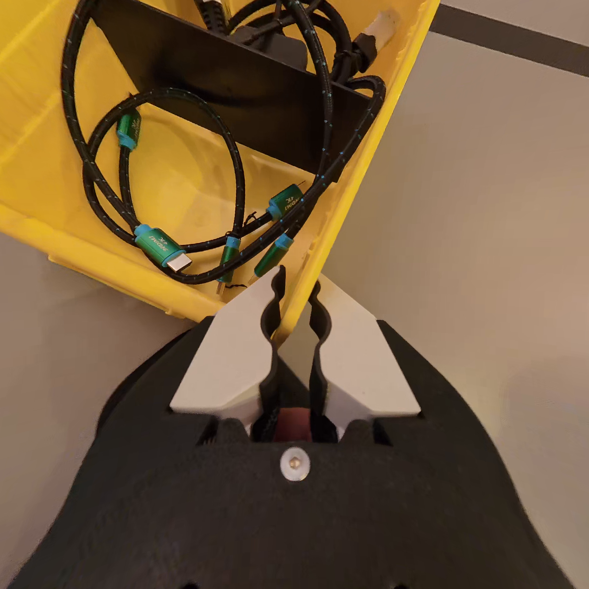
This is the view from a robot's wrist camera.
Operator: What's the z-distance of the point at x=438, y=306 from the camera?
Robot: Approx. 205 millimeters
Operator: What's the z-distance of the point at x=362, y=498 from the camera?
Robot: Approx. 45 millimeters
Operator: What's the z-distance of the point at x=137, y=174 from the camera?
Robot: Approx. 207 millimeters
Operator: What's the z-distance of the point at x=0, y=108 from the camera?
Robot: Approx. 140 millimeters
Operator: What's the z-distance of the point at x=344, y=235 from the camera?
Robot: Approx. 213 millimeters
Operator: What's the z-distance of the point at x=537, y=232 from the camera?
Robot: Approx. 226 millimeters
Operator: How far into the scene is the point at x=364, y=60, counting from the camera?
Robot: Approx. 165 millimeters
